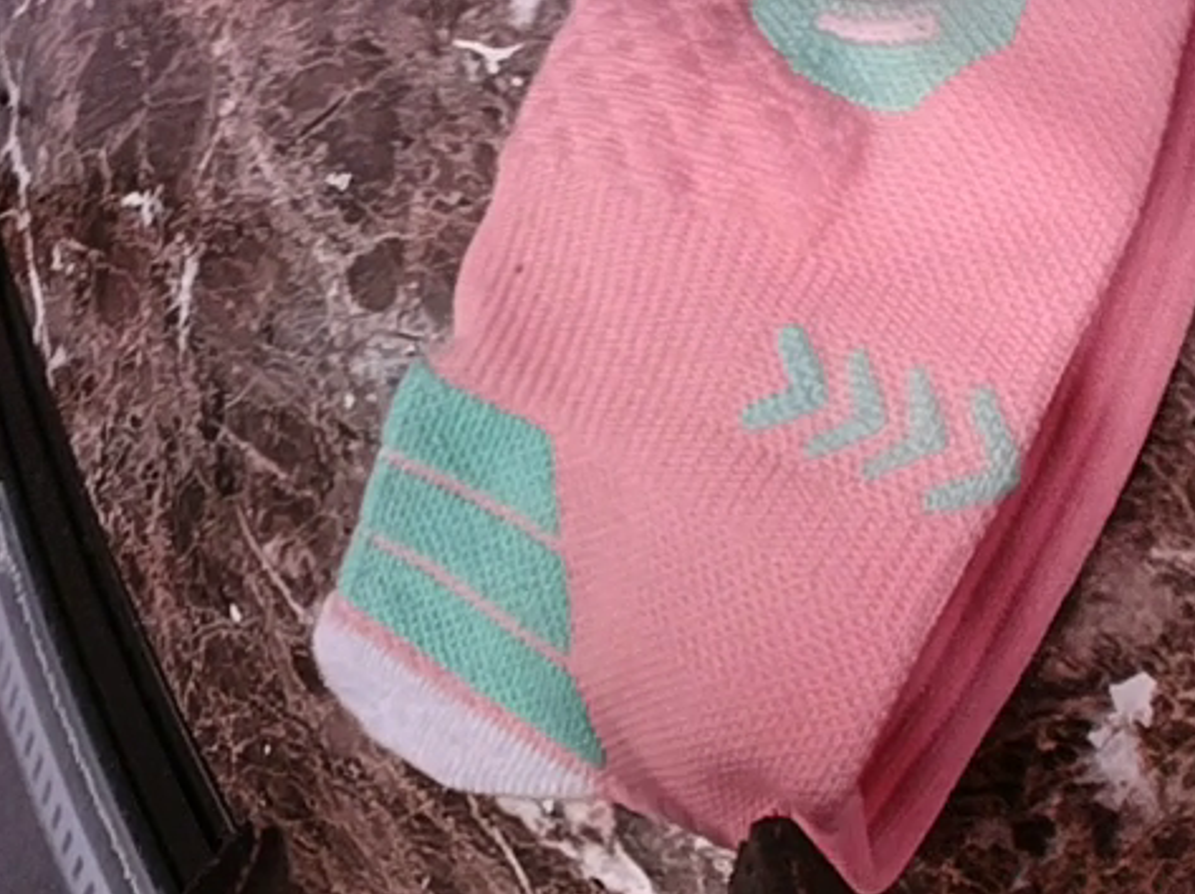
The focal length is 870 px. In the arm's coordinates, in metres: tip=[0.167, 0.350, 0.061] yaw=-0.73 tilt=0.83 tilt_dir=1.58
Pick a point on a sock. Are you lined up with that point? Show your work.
Sock: at (807, 226)
Spot straight below the gripper: (669, 770)
Error right in the picture ≈ 0.019 m
Error up in the picture ≈ 0.066 m
Picture right, in the arm's axes = (cos(yaw), sin(yaw)) = (cos(-0.73), sin(-0.73)) = (0.745, -0.667)
Picture up, in the arm's axes = (-sin(yaw), cos(yaw)) = (0.667, 0.745)
Move = error right * picture right + error up * picture up = 0.019 * (0.745, -0.667) + 0.066 * (0.667, 0.745) = (0.058, 0.036) m
Target = tip + move = (0.167, 0.350) + (0.058, 0.036) = (0.225, 0.386) m
Distance to move = sqrt(0.058^2 + 0.036^2) = 0.068 m
Lined up (within 0.02 m)? 0.068 >= 0.02, so no
